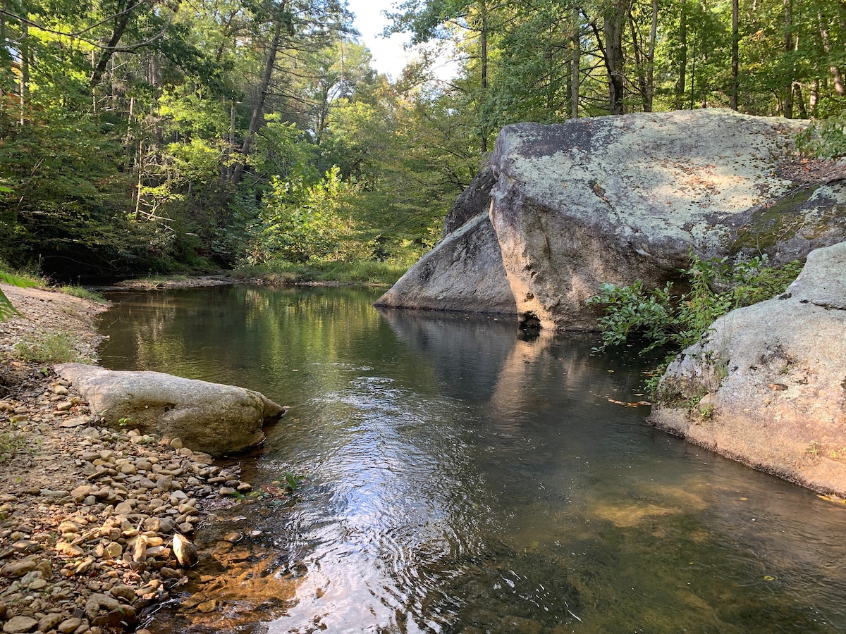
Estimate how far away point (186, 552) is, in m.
2.97
